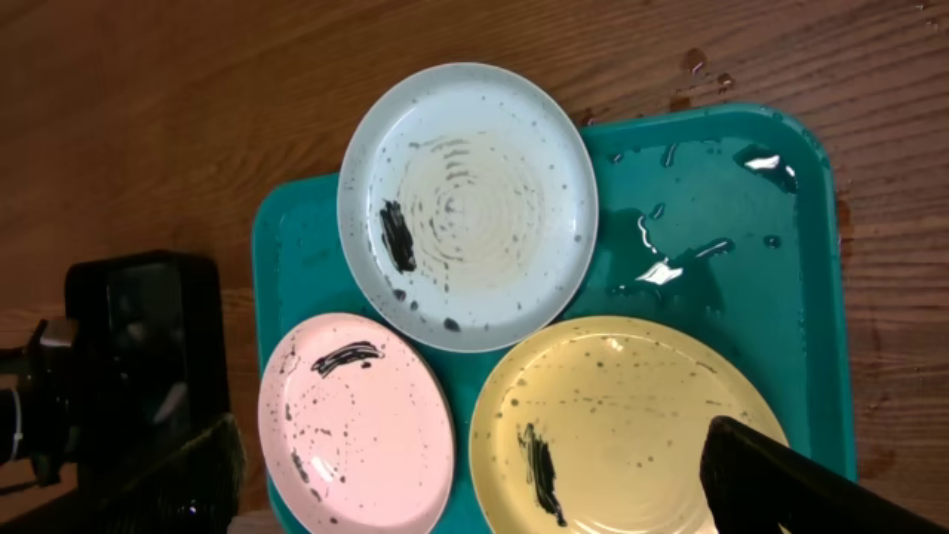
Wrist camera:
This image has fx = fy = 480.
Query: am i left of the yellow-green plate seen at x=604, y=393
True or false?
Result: True.
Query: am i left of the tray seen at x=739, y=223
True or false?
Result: True.
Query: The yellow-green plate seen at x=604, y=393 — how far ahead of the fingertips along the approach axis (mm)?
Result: 169 mm.
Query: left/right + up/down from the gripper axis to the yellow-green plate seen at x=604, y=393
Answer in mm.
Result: Right by 83 mm; down by 127 mm.
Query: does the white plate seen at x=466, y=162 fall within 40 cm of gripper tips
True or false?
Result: True.
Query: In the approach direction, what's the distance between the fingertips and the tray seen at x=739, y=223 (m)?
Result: 0.185 m.
